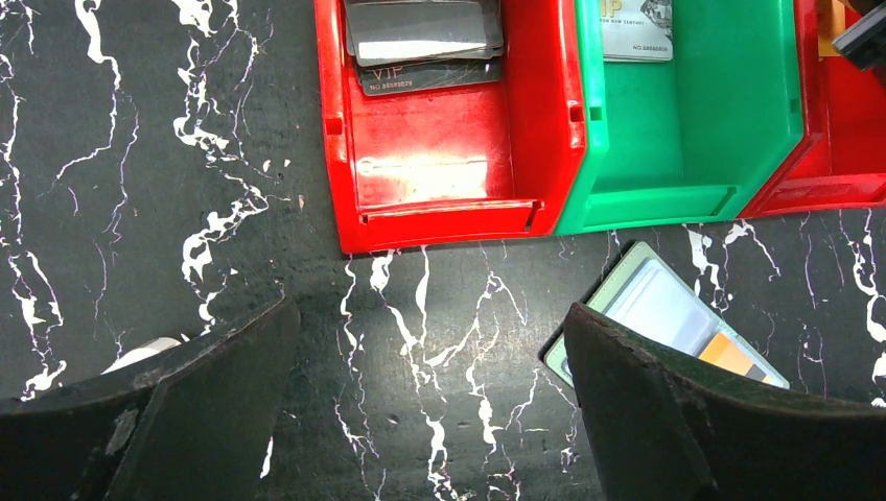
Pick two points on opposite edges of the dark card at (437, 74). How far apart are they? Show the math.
Physical span ~ 8.6 cm
Edges: (361, 82), (501, 69)
Span in the image = sqrt((501 - 361)**2 + (82 - 69)**2) = 141 px
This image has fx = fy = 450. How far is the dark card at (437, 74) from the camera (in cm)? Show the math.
Distance = focal length * physical span / span in the image = 450 * 8.6 / 141 = 27.4 cm
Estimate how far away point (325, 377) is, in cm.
27.2
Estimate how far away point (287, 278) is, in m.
0.27
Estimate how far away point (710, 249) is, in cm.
31.2
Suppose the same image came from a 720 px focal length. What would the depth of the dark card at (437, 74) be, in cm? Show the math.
Distance = focal length * physical span / span in the image = 720 * 8.6 / 141 = 43.9 cm
